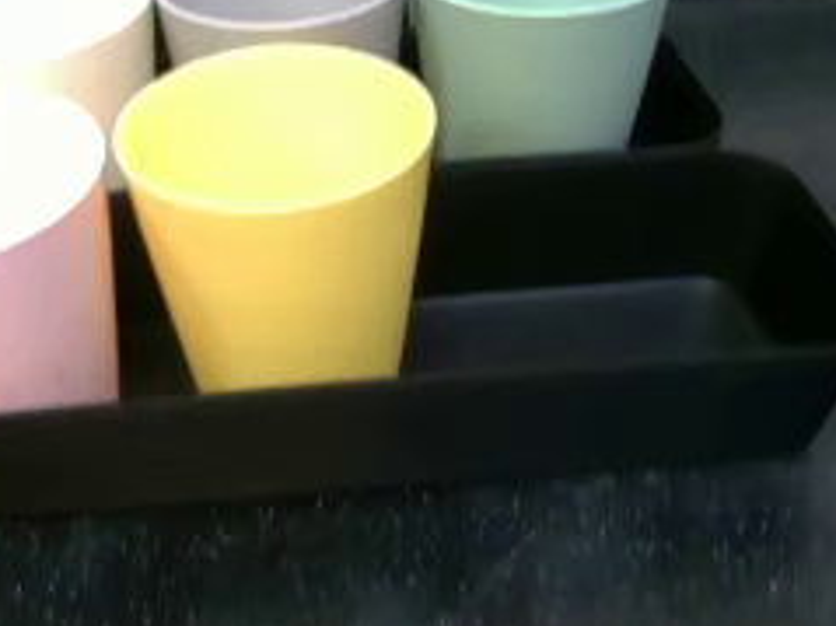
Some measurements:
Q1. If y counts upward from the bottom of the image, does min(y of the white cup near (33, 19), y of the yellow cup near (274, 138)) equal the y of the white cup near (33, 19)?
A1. no

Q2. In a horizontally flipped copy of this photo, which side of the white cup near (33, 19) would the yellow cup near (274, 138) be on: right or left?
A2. left

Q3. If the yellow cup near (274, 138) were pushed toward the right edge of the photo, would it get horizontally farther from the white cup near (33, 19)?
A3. yes

